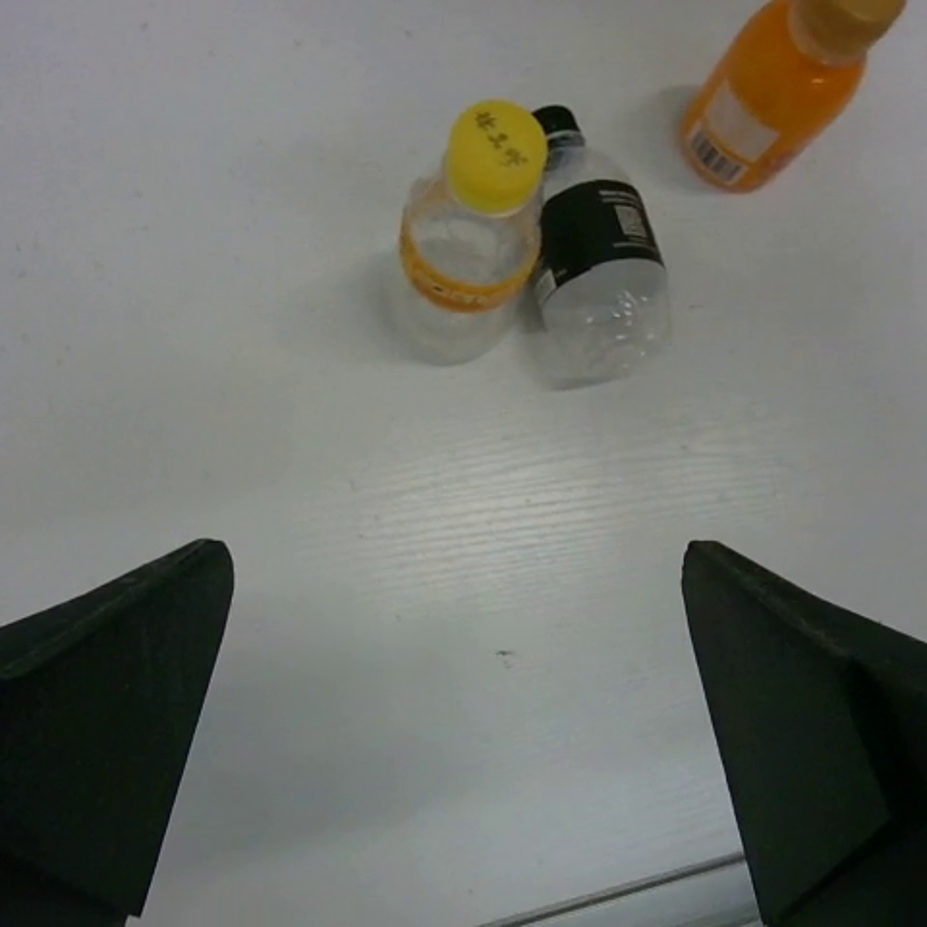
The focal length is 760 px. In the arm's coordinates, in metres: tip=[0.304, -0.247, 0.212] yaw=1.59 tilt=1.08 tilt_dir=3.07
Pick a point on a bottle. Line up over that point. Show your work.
Bottle: pixel (790, 72)
Going straight down, the gripper lands at: (400, 591)
Error right in the image ≈ 0.164 m
Error up in the image ≈ 0.224 m
Image right, in the arm's axes = (cos(yaw), sin(yaw)) = (cos(1.59), sin(1.59)) = (-0.019, 1.000)
Image up, in the arm's axes = (-sin(yaw), cos(yaw)) = (-1.000, -0.019)
Move = error right × image right + error up × image up = 0.164 × (-0.019, 1.000) + 0.224 × (-1.000, -0.019) = (-0.227, 0.160) m
New position = tip + move = (0.304, -0.247) + (-0.227, 0.160) = (0.077, -0.087) m
Distance to move = √((-0.227)² + 0.160²) = 0.278 m
Lined up to begin with (within 0.02 m)? 0.278 ≥ 0.02, so no
